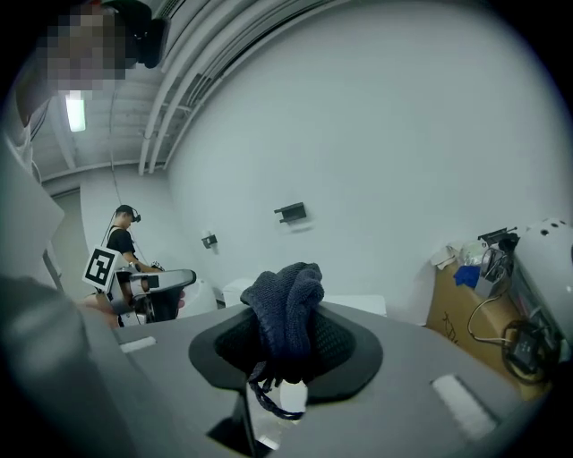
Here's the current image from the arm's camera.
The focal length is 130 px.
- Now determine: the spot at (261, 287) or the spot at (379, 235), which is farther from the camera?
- The spot at (379, 235).
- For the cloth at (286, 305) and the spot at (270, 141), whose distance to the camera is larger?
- The spot at (270, 141).
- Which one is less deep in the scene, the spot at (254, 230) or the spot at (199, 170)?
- The spot at (254, 230).
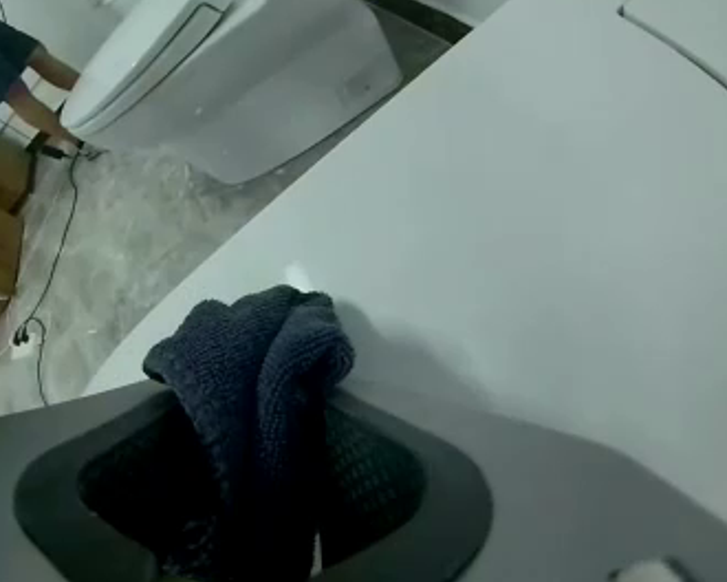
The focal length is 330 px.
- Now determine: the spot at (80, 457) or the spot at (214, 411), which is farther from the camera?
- The spot at (214, 411).
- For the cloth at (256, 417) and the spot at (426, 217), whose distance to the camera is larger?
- The spot at (426, 217).
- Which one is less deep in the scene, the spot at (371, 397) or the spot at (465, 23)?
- The spot at (371, 397).
